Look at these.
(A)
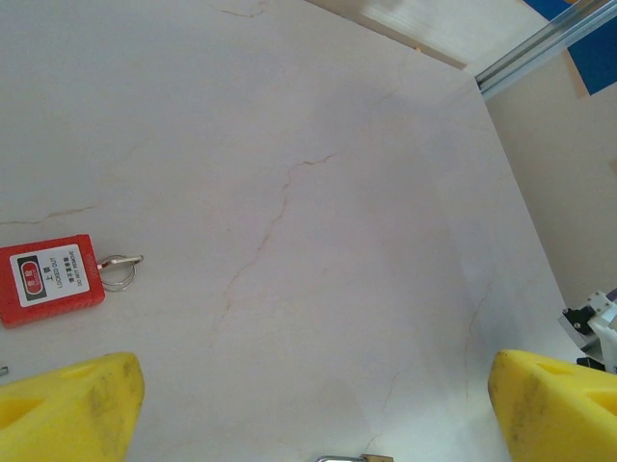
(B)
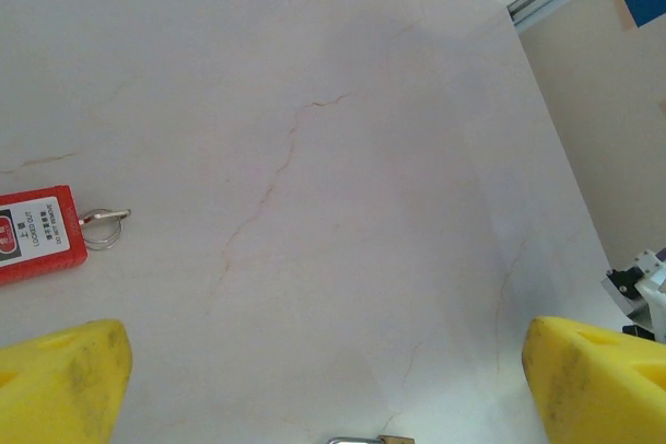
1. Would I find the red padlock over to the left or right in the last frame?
left
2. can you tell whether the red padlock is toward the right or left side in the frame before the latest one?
left
